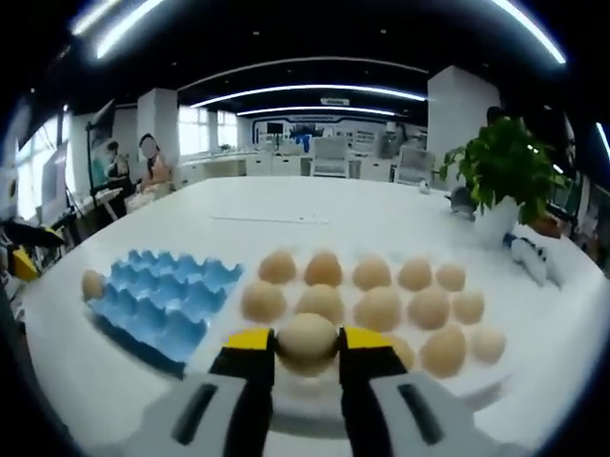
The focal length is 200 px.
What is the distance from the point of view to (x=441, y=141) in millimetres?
2445

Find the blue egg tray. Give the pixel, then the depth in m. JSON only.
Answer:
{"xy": [165, 297], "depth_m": 0.184}

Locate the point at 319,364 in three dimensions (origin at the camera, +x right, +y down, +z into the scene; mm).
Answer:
(7, 73, 97)

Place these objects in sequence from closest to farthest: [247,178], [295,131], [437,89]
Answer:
[247,178] → [437,89] → [295,131]

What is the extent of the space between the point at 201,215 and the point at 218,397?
520 millimetres

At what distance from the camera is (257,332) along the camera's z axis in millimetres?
94

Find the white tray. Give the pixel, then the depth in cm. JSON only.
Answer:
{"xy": [315, 405], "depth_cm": 9.4}

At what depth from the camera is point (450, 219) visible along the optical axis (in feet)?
1.568

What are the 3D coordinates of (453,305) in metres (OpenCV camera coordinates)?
(0.140, 0.067, 0.147)

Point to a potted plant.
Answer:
(503, 176)

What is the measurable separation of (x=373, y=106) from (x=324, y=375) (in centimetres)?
668.7

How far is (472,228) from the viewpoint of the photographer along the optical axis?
0.427m

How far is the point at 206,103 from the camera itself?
13.465ft

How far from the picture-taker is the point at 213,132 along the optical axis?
200.92 inches

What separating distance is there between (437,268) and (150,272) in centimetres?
35.7

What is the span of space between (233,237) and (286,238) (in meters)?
0.105

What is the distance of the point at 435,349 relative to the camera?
0.353 feet

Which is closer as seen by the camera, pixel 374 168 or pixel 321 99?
pixel 374 168

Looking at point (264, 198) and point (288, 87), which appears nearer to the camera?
point (264, 198)

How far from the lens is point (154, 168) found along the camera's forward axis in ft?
5.215
